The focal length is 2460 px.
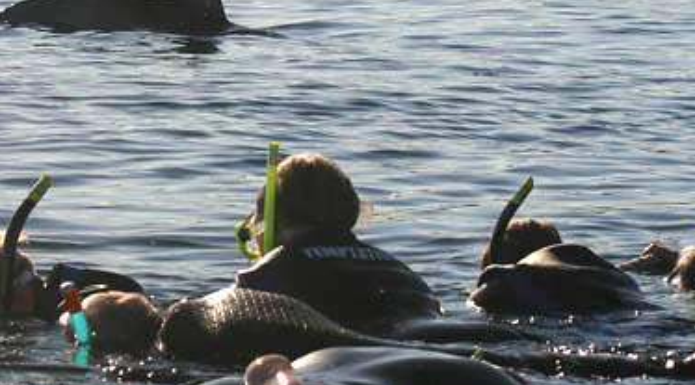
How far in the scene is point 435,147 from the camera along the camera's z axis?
1644 cm

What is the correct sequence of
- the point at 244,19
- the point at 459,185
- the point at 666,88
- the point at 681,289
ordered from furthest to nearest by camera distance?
the point at 244,19, the point at 666,88, the point at 459,185, the point at 681,289

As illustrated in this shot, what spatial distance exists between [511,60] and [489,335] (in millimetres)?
9694

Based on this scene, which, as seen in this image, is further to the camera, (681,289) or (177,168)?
(177,168)

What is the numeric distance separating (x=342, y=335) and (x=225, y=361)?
0.51 meters

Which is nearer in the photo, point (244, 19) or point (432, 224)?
point (432, 224)

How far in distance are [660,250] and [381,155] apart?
12.0 feet

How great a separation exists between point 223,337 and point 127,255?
3.14m

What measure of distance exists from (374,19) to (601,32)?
82.6 inches

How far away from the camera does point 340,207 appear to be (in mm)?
10656

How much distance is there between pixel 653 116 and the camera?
1780 centimetres

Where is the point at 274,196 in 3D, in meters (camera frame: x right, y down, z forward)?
(-0.31, 0.02, 10.53)

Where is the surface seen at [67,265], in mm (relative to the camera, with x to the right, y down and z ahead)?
(-1338, 347, 11795)

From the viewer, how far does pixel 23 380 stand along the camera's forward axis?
9.90 m

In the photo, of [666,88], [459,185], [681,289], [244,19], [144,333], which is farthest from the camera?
[244,19]

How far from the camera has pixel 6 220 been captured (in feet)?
45.3

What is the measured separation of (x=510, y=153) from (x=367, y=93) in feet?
7.85

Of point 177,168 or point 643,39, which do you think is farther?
point 643,39

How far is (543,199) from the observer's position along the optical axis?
14.8 m

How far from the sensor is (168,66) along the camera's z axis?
65.1ft

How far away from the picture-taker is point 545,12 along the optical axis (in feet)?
77.0

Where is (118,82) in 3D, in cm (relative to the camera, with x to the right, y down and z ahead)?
(-176, -84, 1890)

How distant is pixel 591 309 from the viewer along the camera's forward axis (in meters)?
11.5
